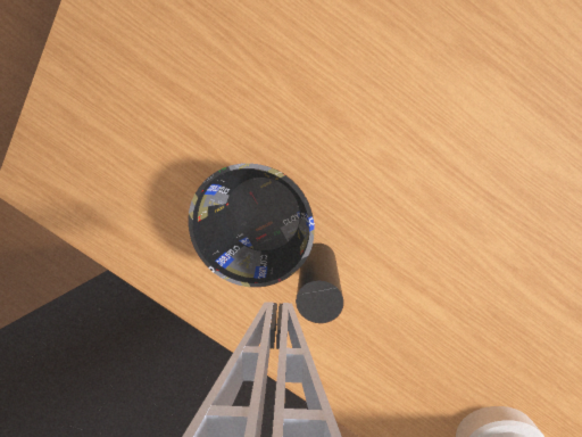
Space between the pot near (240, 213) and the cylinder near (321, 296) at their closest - 5 millimeters
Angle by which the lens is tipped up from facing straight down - 15 degrees
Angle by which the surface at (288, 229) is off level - 1 degree
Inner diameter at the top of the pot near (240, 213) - 100 millimeters
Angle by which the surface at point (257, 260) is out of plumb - 17 degrees
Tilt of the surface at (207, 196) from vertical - 9 degrees
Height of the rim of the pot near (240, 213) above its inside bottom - 52 millimeters
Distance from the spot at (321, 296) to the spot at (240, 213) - 123 millimeters
